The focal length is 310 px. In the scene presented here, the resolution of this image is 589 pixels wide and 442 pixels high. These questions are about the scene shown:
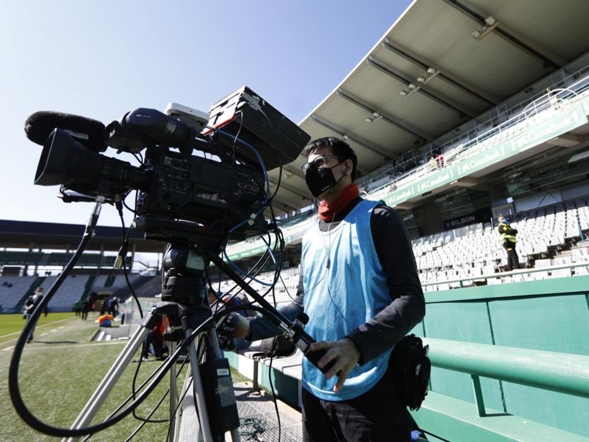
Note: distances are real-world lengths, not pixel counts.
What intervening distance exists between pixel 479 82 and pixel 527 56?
170 centimetres

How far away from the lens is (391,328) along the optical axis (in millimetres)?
819

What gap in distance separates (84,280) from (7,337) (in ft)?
97.4

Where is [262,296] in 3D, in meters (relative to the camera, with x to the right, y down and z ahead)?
(-0.11, 0.28, 1.16)

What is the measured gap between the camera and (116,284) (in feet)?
123

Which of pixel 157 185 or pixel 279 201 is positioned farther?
pixel 279 201

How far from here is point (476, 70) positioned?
11392 millimetres

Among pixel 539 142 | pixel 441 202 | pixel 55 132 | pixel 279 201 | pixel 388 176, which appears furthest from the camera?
pixel 279 201

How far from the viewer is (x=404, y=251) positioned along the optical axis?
1025mm

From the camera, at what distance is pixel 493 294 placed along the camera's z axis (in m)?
2.84

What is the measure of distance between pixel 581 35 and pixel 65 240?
43493mm

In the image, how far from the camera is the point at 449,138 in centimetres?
1428

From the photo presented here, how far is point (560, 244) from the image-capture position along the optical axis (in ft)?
23.5

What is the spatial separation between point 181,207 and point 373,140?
16.4 m

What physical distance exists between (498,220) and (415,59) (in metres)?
6.90

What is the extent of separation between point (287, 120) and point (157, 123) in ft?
1.96

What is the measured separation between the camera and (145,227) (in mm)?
1078

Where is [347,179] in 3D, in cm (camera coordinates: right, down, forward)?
(24, -18, 135)

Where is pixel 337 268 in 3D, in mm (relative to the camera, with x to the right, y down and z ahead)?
(173, 184, 1202)

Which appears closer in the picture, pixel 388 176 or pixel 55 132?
pixel 55 132

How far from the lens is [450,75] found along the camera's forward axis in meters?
11.8

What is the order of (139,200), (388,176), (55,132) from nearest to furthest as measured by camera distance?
(55,132) → (139,200) → (388,176)

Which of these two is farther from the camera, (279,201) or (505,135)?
(279,201)
